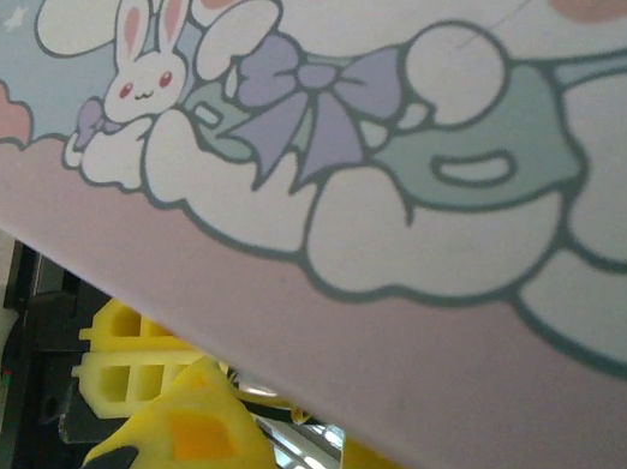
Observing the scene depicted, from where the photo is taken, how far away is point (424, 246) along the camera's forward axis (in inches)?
2.37

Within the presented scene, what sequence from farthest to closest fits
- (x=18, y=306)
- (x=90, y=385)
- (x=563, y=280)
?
(x=18, y=306) > (x=90, y=385) > (x=563, y=280)

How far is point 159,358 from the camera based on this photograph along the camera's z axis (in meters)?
0.14

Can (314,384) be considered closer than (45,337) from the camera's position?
Yes

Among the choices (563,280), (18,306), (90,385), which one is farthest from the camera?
(18,306)

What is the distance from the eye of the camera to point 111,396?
0.14m

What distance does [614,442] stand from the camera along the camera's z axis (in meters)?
0.05

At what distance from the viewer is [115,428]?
13.7cm

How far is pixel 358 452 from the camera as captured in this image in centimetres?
6.0

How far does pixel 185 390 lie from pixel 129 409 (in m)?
0.07

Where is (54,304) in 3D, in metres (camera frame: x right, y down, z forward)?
(-0.083, 0.022, 0.150)

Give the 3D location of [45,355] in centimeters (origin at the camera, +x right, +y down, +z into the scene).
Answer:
(-8.5, 3.8, 14.9)

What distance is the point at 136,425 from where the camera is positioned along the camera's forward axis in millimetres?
70

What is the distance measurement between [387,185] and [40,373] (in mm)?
138

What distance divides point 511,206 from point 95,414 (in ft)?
0.43

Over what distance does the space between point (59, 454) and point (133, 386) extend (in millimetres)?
41

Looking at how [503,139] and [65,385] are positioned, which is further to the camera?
[65,385]

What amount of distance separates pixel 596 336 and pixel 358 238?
0.03 m

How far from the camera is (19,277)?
0.537ft

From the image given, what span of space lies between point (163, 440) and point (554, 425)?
0.05m

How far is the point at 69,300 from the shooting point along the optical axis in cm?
14.9

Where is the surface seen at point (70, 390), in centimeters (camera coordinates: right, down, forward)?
(-7.3, 4.7, 14.1)

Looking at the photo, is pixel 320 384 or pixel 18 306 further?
pixel 18 306
